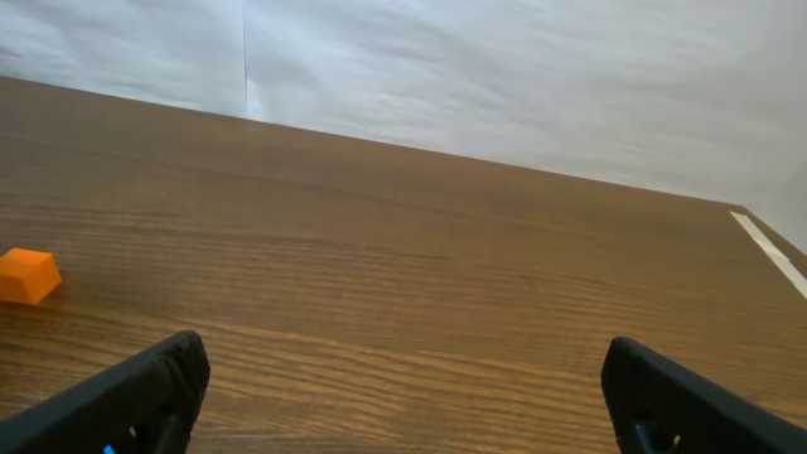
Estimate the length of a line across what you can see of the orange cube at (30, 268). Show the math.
True span ≈ 3.7 cm
Opposite edges: (30, 250), (30, 303)
Span in pixels = 303 - 250 = 53 px
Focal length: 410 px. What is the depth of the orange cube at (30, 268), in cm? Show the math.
Depth = focal length × true span / span in pixels = 410 × 3.7 / 53 = 28.6 cm
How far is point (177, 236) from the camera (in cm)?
36.8
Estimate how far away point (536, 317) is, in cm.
36.3
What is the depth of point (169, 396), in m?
0.085
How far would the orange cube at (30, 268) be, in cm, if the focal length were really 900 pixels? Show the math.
Depth = focal length × true span / span in pixels = 900 × 3.7 / 53 = 62.8 cm
